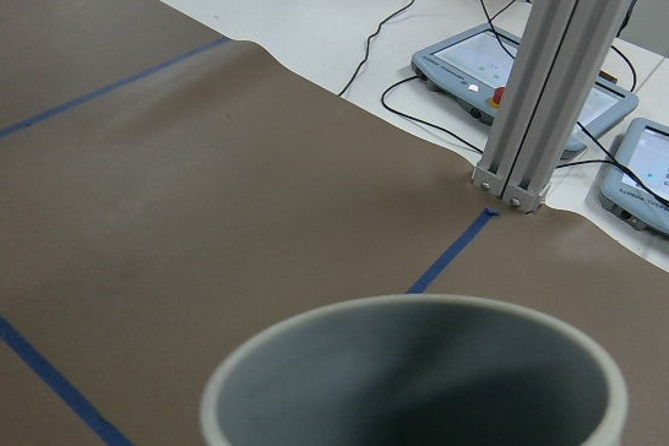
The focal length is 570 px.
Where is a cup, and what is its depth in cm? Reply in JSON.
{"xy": [404, 418], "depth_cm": 15.6}
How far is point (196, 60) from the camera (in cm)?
65.9
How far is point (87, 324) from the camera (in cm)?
40.2
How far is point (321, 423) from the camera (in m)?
0.150
